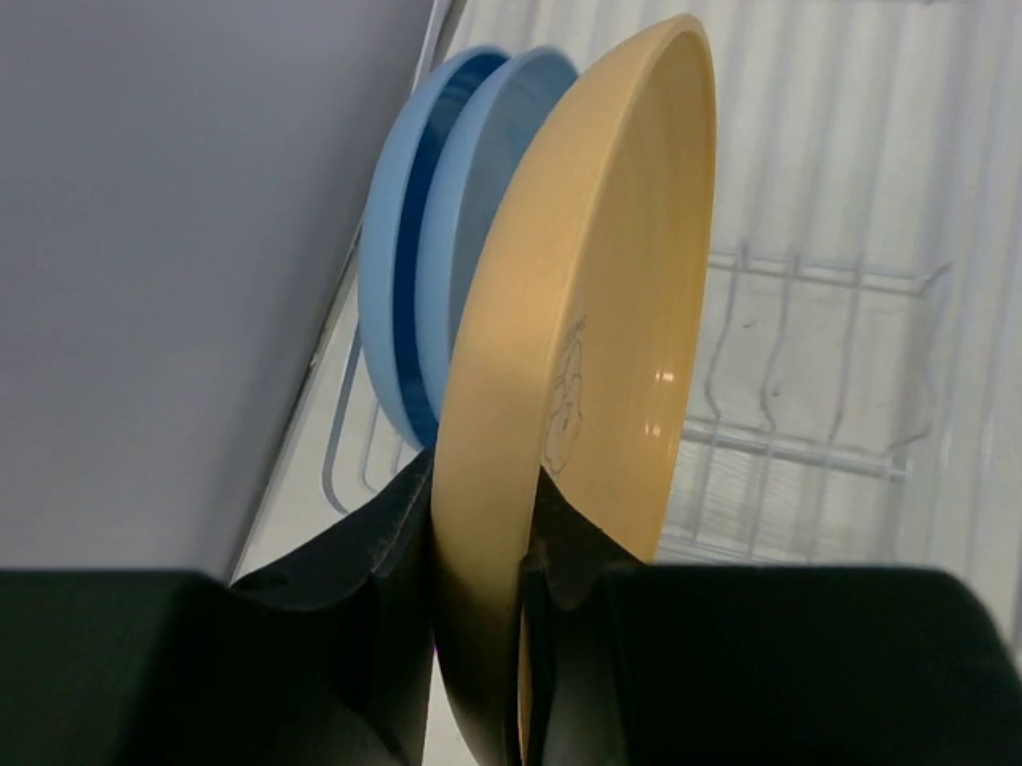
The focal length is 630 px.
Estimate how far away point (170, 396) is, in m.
0.368
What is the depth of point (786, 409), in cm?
37.1
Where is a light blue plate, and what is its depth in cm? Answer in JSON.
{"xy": [409, 155], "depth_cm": 22.3}
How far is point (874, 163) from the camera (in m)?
0.381
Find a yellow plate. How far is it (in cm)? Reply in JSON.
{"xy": [615, 347], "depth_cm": 21.2}
